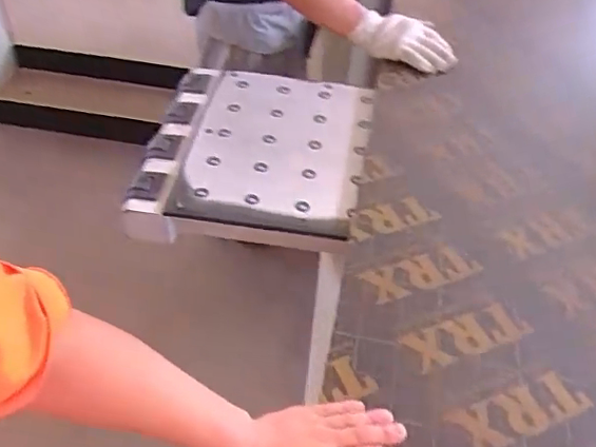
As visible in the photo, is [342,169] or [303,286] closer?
[342,169]

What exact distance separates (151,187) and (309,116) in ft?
1.056

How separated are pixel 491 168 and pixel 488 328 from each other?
1.083ft

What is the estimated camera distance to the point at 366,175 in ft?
3.042

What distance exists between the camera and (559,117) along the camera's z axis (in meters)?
1.042

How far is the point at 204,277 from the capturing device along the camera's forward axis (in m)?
2.497

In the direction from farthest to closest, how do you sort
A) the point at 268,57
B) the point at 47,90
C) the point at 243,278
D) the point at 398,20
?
1. the point at 47,90
2. the point at 243,278
3. the point at 268,57
4. the point at 398,20

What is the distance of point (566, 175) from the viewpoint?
0.997 metres

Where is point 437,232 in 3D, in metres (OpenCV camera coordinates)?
(0.202, 0.013, 0.850)

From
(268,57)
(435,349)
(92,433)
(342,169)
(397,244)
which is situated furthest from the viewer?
(268,57)

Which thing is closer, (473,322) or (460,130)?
(473,322)

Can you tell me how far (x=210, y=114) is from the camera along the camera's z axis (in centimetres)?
103.2

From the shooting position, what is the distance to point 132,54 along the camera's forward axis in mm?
2775

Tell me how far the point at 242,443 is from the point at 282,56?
3.919ft

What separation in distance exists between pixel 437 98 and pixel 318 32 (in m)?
0.514

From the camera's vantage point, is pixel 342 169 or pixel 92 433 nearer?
pixel 342 169

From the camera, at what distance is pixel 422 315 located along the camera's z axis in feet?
2.452

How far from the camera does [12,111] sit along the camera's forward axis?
2548 millimetres

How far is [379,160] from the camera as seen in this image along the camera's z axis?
98.1 centimetres

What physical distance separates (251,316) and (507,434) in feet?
6.003

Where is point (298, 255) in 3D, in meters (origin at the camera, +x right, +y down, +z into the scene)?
(0.000, 0.113, 2.054)

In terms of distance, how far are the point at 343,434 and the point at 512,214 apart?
451mm

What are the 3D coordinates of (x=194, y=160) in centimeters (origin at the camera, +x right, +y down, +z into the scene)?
(-16.9, -10.2, 95.6)
